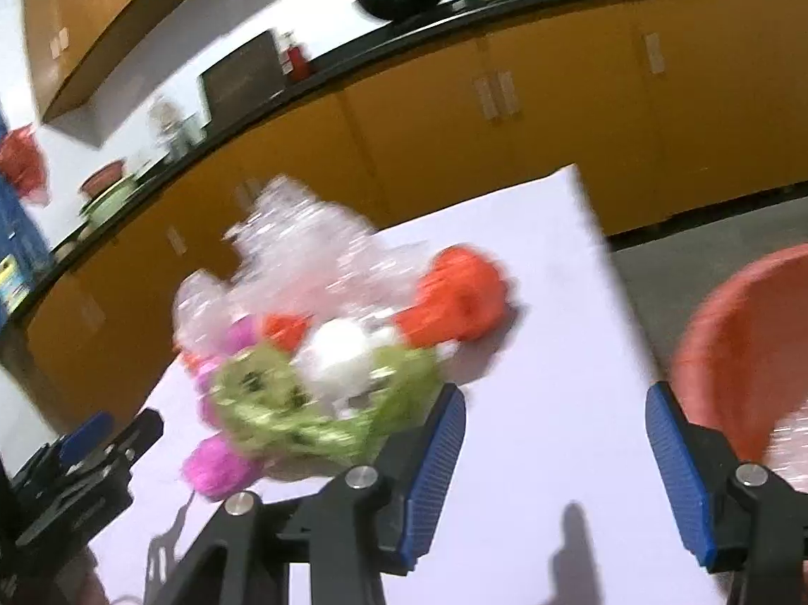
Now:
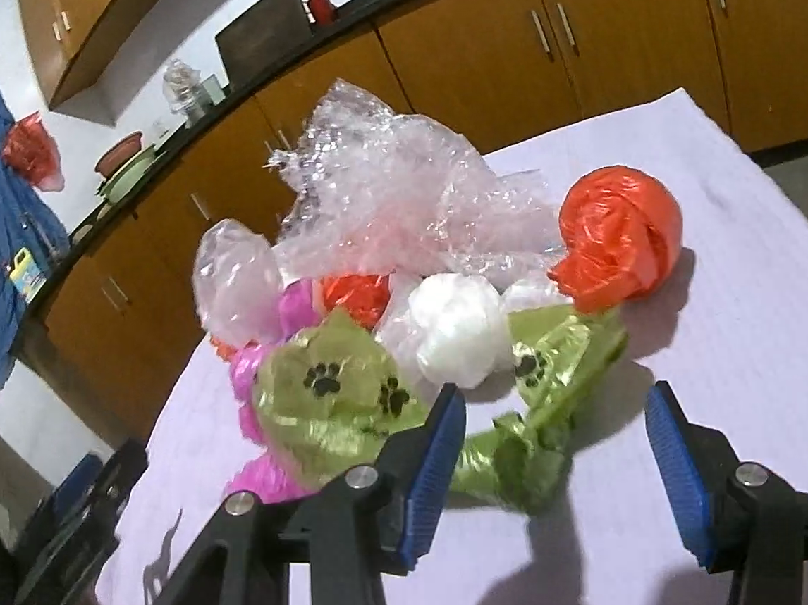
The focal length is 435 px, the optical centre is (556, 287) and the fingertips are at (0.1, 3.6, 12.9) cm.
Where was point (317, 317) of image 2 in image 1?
[257, 341]
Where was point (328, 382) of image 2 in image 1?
[255, 384]
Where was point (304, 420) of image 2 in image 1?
[237, 405]
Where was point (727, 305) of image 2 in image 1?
[532, 349]
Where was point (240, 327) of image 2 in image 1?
[205, 344]
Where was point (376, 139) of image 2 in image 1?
[299, 222]
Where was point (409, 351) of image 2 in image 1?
[312, 370]
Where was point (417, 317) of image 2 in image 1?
[316, 348]
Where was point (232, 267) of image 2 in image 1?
[201, 304]
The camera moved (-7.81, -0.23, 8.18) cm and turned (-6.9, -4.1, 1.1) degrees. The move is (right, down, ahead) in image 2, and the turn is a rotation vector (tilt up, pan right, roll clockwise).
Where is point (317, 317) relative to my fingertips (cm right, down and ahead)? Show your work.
Same point in image 1: (257, 341)
Lens distortion: too large to triangulate
Depth ≈ 19.3 cm
Right of the camera ≈ -11.9 cm
Down from the camera ≈ 1.5 cm
Offset = (right, down, depth) - fingertips = (-11.9, 1.5, 19.3) - (0.1, 3.6, 12.9) = (-12.0, -2.1, 6.4) cm
If I closed now, would that point be between the fingertips? no
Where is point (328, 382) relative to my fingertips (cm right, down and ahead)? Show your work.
Same point in image 1: (255, 384)
Lens distortion: too large to triangulate
Depth ≈ 16.0 cm
Right of the camera ≈ -9.5 cm
Down from the camera ≈ 4.0 cm
Offset = (right, down, depth) - fingertips = (-9.5, 4.0, 16.0) - (0.1, 3.6, 12.9) = (-9.6, 0.4, 3.1) cm
If I closed now, would that point be between the fingertips? no
